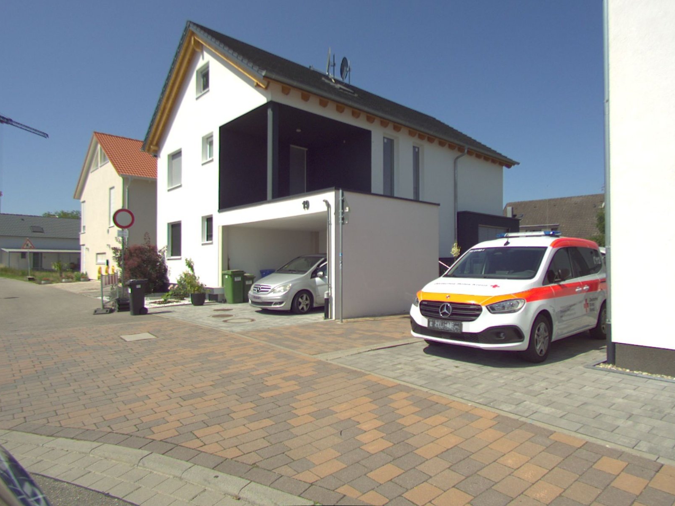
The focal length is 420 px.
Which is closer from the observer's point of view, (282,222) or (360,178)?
(282,222)

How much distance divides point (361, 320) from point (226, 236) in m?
6.31

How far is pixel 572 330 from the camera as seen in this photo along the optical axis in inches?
249

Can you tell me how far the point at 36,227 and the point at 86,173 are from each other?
4014 centimetres

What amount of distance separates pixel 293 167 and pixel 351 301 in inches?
323

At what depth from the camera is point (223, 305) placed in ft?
44.9

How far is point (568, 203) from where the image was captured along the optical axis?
53000mm

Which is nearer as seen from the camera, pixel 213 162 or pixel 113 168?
pixel 213 162

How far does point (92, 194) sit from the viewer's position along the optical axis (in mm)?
27167

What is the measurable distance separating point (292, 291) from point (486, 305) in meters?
6.01

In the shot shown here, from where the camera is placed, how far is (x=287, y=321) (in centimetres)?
985

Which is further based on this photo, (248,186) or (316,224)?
(248,186)

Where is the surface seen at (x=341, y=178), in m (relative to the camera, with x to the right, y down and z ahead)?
(0.13, -2.78, 16.09)

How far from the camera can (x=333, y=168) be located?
53.8 feet

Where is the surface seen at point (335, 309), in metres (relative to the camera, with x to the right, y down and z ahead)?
(-0.06, 1.30, 9.90)

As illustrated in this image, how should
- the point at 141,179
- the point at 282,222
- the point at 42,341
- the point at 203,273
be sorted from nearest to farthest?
the point at 42,341
the point at 282,222
the point at 203,273
the point at 141,179

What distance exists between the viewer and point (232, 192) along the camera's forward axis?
581 inches

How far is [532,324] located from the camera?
17.3 feet

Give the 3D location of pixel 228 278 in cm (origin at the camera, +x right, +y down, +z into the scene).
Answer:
(-356, 81, 1370)

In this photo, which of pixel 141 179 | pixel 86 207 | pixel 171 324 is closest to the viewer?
pixel 171 324

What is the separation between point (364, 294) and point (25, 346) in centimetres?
692

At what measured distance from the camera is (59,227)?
6176 cm

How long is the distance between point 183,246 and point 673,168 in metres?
15.3
